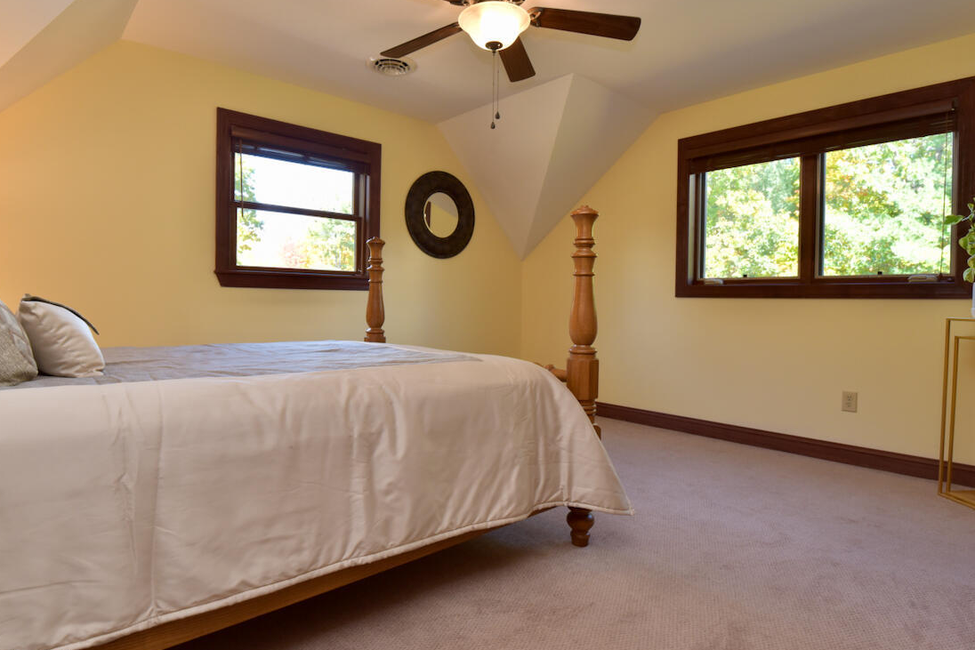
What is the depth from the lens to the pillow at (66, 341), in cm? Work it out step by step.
Edge pixels: (21, 298), (102, 372)
Actual span parallel to the image plane ≈ 28.7 cm
Apparent span = √((102 - 21)² + (372 - 298)²) = 110 px
Focal length ≈ 540 px
Distance from the camera = focal length · actual span / apparent span = 540 · 28.7 / 110 = 140.9 cm
